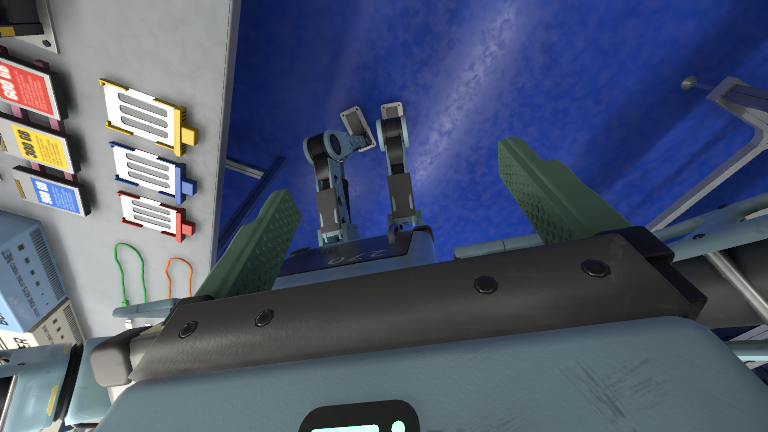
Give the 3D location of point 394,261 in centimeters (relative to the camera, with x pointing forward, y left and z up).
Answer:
(36.8, -1.4, -5.9)

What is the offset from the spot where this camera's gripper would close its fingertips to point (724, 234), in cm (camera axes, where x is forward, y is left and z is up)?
(0.4, -18.4, -2.9)

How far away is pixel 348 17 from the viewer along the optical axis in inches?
41.10

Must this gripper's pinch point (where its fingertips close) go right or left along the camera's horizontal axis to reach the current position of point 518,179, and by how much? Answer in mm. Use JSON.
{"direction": "right", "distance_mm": 52}

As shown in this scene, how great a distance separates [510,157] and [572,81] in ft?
4.484

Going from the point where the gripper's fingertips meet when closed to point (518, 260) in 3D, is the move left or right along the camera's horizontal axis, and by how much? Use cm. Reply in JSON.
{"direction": "right", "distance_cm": 2.5}

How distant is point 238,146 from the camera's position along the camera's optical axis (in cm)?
134.7

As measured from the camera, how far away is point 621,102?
1205 millimetres

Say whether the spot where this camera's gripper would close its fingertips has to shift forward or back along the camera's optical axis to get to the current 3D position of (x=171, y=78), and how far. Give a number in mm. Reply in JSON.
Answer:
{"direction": "forward", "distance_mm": 267}

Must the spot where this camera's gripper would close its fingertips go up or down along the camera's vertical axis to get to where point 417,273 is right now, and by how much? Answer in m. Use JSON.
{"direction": "down", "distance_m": 0.032}

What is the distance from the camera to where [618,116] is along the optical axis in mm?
1239

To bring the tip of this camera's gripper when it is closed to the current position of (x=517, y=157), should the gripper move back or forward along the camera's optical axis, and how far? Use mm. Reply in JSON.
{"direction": "back", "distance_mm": 32}

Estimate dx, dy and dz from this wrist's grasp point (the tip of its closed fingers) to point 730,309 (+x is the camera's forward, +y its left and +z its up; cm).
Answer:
(1.6, -20.1, -7.4)

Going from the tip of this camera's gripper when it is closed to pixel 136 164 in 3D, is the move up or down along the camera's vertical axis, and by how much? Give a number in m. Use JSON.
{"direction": "up", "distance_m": 0.073}

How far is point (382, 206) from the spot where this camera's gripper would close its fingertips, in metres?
1.387

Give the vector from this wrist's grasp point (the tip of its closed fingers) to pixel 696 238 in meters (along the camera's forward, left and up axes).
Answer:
(0.016, -0.181, -0.032)

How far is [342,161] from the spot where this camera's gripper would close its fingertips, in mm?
858

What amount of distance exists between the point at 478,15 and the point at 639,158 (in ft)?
3.412

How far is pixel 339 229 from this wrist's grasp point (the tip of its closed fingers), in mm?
657

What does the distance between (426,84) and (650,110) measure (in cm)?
98.2
